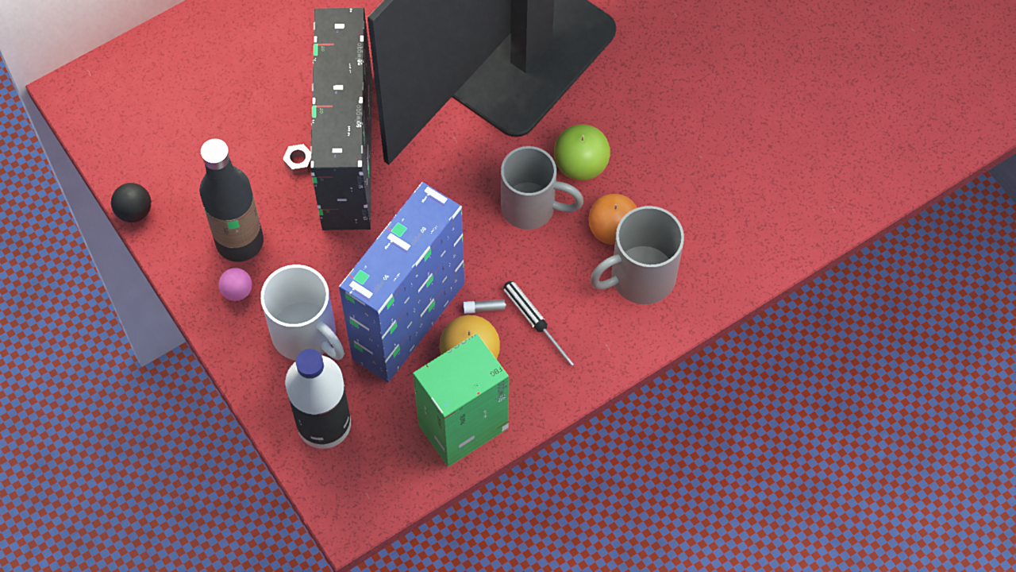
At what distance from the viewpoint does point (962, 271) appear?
11.267ft

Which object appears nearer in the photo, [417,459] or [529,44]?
[417,459]

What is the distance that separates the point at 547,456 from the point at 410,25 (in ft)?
4.207

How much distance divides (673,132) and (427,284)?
1.393ft

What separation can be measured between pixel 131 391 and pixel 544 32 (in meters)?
1.223

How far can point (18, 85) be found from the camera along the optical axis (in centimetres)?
248.4

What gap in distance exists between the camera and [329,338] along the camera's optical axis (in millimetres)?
2256

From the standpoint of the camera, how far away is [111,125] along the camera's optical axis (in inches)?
97.24

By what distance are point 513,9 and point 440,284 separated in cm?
35.7

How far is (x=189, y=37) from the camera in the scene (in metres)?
2.523

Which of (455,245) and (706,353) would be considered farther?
(706,353)

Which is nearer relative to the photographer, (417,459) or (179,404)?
(417,459)

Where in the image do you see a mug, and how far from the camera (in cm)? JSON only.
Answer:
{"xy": [300, 312], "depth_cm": 236.0}

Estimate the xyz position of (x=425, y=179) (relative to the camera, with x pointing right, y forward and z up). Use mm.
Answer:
(-103, 2439, 133)

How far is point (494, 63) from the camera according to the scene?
2497 millimetres

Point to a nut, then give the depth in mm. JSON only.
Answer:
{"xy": [296, 152], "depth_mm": 2445}

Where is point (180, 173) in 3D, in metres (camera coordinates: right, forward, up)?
(-0.410, 2.442, 0.141)

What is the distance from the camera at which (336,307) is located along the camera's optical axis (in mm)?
2367

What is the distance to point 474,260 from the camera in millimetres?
2394
